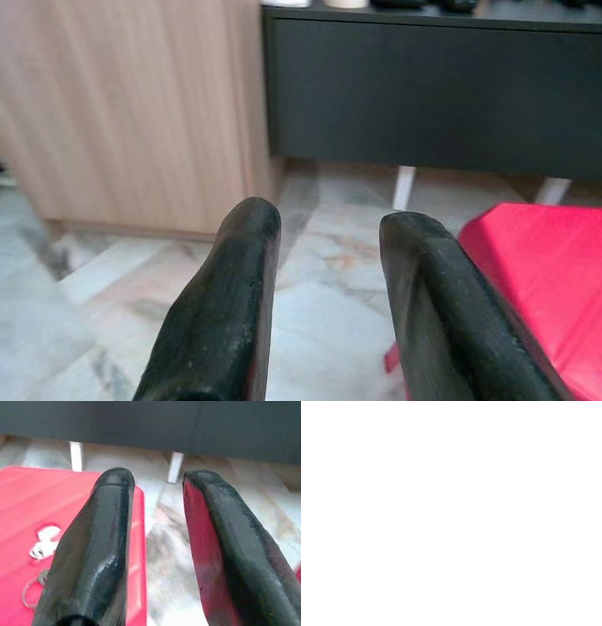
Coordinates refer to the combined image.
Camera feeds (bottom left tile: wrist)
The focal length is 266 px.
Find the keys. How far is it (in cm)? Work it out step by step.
Location: (40, 552)
Edge pixels: (38, 559), (53, 525)
Size in pixels = √((53 - 38)² + (559 - 525)²) = 37 px
Real size ≈ 5.0 cm
Distance = focal length · real size / size in pixels = 266 · 5.0 / 37 = 35.9 cm
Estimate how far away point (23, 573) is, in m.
0.311
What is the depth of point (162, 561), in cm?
84.1
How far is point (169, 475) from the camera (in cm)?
108.9
